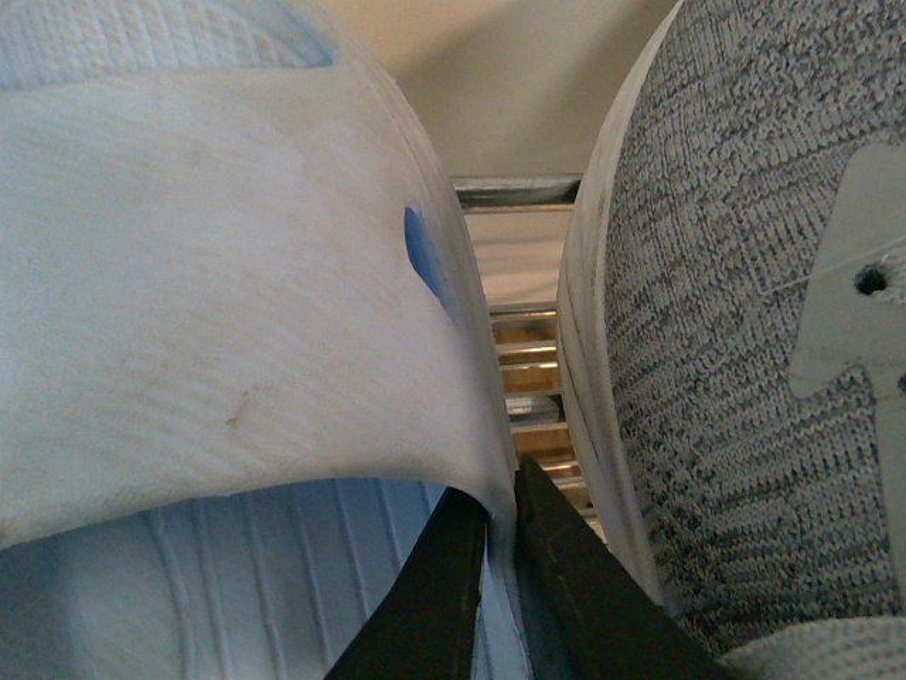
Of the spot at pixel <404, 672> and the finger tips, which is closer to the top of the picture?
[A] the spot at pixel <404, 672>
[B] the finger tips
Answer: [B]
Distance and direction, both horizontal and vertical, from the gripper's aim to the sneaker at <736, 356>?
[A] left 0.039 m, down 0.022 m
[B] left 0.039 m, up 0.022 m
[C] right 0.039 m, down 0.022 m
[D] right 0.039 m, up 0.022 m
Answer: [D]
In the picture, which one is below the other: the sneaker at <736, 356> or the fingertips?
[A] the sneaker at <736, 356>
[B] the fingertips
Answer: [B]
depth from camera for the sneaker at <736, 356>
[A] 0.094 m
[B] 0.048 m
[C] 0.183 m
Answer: [A]
